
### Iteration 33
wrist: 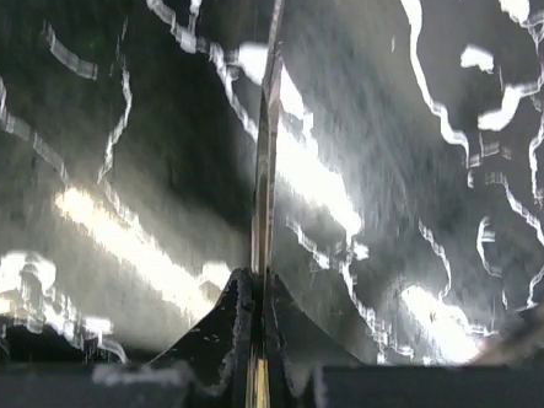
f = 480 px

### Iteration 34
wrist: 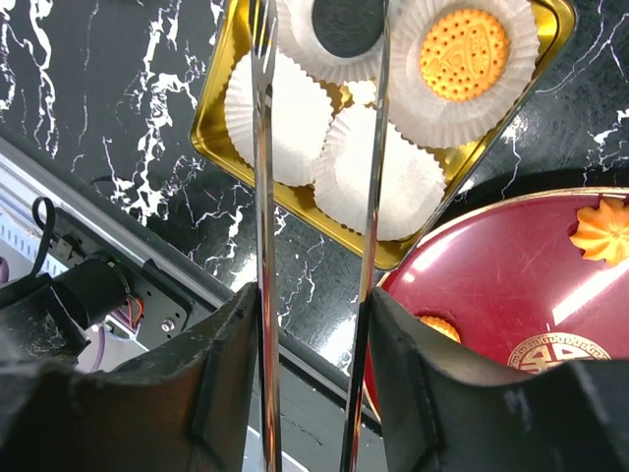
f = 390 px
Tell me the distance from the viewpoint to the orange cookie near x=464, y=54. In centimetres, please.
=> About 21.7 centimetres.
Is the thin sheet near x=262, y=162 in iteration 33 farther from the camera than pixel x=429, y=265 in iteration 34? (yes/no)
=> No.
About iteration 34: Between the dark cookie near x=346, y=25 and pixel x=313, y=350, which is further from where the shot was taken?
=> Pixel x=313, y=350.
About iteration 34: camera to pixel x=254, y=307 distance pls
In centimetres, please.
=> About 12.2 centimetres.
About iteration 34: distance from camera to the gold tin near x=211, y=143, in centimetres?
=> About 27.6 centimetres.
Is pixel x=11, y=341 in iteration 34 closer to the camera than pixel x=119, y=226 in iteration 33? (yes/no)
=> No.
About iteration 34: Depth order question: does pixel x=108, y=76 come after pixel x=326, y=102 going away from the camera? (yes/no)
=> Yes.
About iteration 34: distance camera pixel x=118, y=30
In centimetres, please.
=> About 31.4 centimetres.
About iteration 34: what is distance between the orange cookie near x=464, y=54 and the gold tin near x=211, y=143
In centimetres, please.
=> About 17.4 centimetres.
